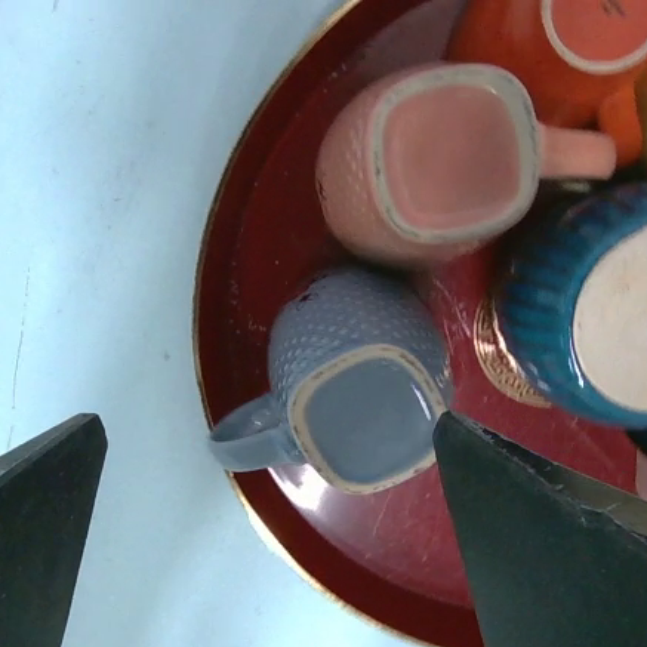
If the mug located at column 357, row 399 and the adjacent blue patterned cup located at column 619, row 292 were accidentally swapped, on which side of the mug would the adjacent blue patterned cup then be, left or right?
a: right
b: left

b

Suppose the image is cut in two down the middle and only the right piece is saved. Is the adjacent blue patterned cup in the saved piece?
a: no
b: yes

b

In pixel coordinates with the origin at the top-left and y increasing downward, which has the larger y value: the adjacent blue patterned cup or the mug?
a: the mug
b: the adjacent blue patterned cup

a

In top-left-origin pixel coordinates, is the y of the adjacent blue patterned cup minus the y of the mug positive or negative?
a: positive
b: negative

b

